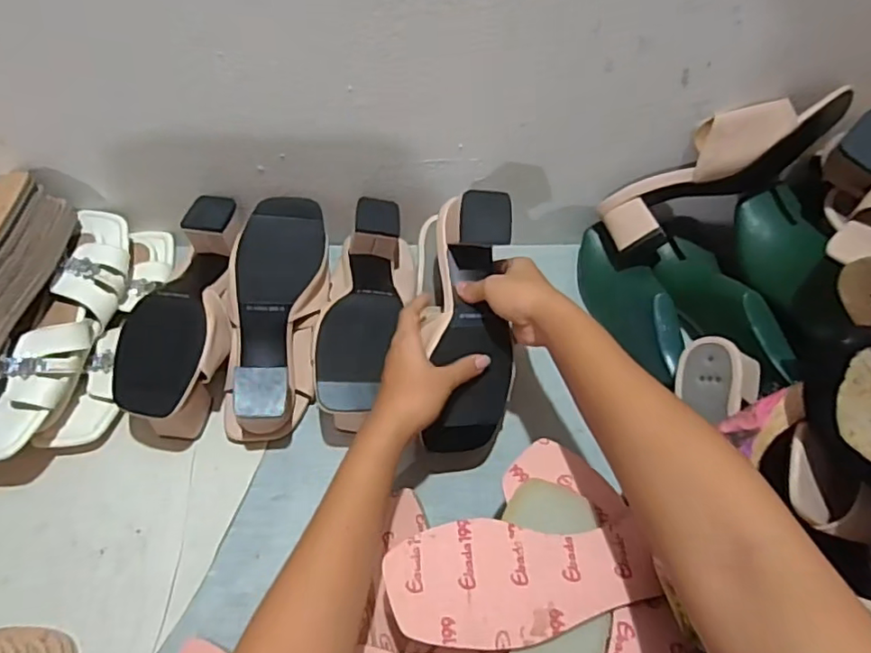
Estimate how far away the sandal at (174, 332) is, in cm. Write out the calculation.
Opposite edges: (232, 198), (157, 435)
Actual size ≈ 25.2 cm
Size in the image = √((232 - 157)² + (435 - 198)²) = 249 px
Focal length ≈ 590 px
Depth = focal length · actual size / size in the image = 590 · 25.2 / 249 = 59.7 cm
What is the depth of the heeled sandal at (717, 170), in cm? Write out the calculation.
Opposite edges: (604, 228), (848, 85)
Actual size ≈ 27.6 cm
Size in the image = √((848 - 604)² + (228 - 85)²) = 283 px
Depth = focal length · actual size / size in the image = 590 · 27.6 / 283 = 57.5 cm
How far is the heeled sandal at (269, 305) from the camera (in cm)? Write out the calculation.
Opposite edges: (279, 196), (271, 442)
Actual size ≈ 23.7 cm
Size in the image = √((279 - 271)² + (442 - 196)²) = 246 px
Depth = focal length · actual size / size in the image = 590 · 23.7 / 246 = 56.8 cm
